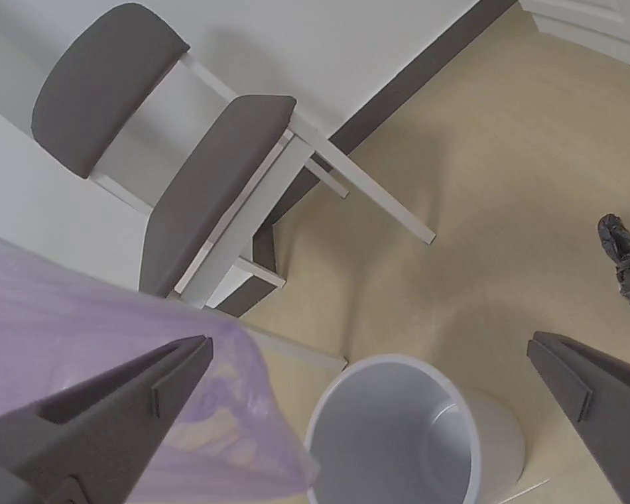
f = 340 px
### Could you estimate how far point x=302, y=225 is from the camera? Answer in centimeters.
~111 centimeters.

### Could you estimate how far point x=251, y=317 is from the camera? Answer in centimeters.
~110 centimeters.

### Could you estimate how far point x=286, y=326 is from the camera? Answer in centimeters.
~95 centimeters.

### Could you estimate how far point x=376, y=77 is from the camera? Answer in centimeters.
~93 centimeters.

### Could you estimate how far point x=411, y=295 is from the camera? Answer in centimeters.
~70 centimeters.

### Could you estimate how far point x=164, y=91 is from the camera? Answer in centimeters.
~88 centimeters.

